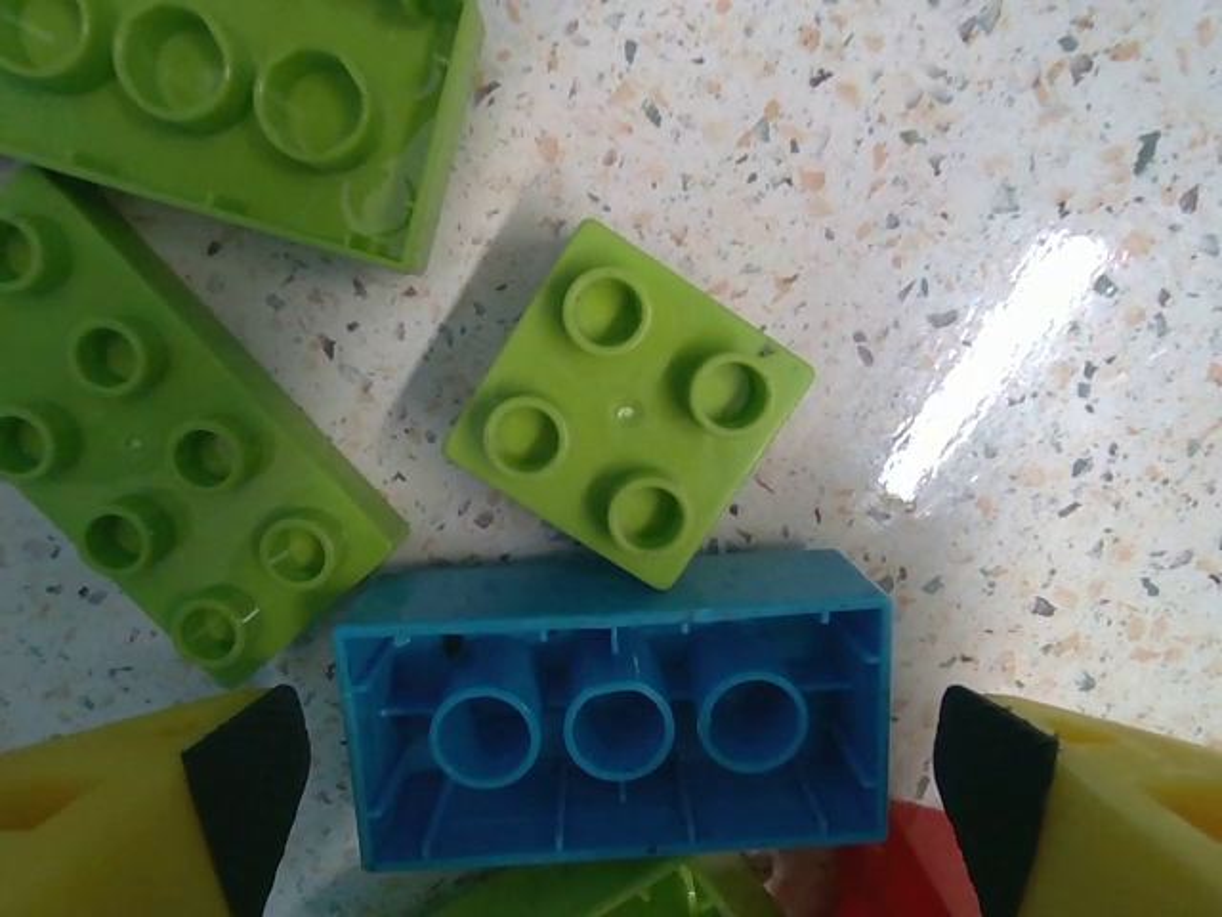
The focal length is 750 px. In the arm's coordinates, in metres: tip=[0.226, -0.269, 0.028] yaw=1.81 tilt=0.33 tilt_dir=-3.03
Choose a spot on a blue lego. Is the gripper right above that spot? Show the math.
Blue lego: pixel (608, 715)
Where the gripper would land: (620, 730)
Offset right in the image ≈ -0.002 m
Offset up in the image ≈ 0.001 m
Image right, in the arm's axes = (cos(yaw), sin(yaw)) = (cos(1.81), sin(1.81)) = (-0.237, 0.972)
Image up, in the arm's axes = (-sin(yaw), cos(yaw)) = (-0.972, -0.237)
Move = offset right * image right + offset up * image up = -0.002 * (-0.237, 0.972) + 0.001 * (-0.972, -0.237) = (0.000, -0.002) m
Target = tip + move = (0.226, -0.269) + (0.000, -0.002) = (0.226, -0.271) m
Length of the move = sqrt(0.000^2 + (-0.002)^2) = 0.002 m
Lined up (within 0.02 m)? 0.002 < 0.02, so yes
